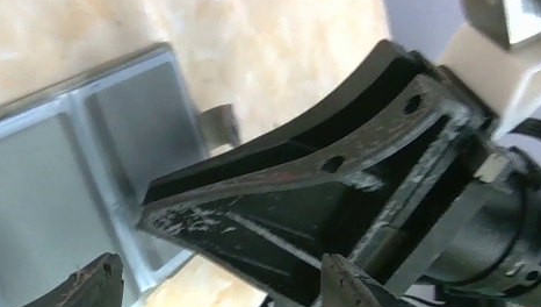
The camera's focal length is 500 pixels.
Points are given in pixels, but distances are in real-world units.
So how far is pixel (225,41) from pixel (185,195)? 5.4 inches
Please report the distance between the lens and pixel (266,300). 12.8 inches
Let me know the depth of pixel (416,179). 7.0 inches
